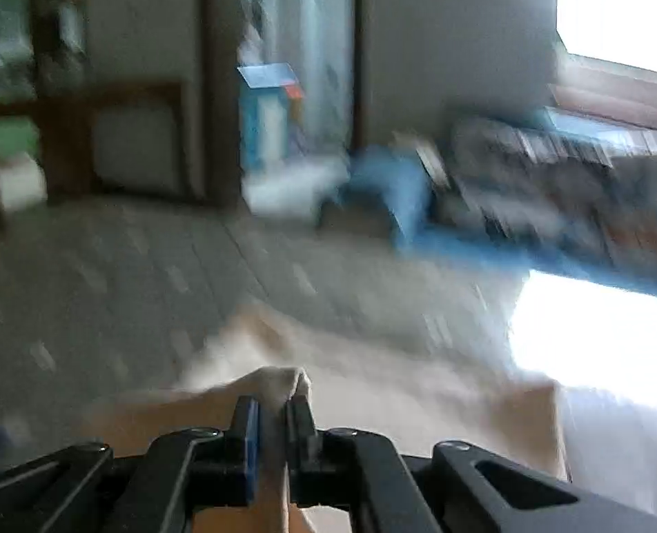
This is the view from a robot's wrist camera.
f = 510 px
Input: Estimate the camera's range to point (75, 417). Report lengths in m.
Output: 0.33 m
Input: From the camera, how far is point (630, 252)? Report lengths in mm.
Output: 1494 mm
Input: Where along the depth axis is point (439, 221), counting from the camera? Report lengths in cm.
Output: 168 cm
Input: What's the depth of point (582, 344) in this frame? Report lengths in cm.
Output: 46 cm
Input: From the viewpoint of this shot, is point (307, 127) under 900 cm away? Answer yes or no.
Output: Yes
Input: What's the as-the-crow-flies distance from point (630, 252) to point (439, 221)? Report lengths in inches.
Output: 26 in
